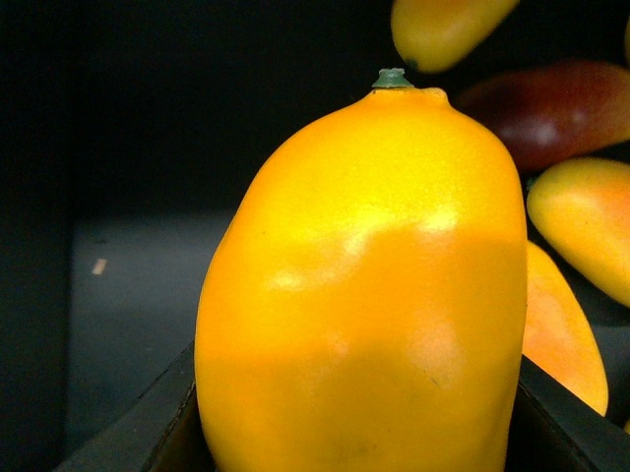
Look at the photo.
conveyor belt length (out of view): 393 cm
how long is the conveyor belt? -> 393 cm
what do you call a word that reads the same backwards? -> a palindrome
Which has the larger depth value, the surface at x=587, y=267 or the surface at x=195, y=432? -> the surface at x=587, y=267
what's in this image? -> A close-up of a large yellow-orange fruit that looks like a mango, with more yellow and dark red fruits behind it on a dark surface.
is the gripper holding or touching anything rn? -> It appears to be holding a yellow-orange fruit that looks like a mango.
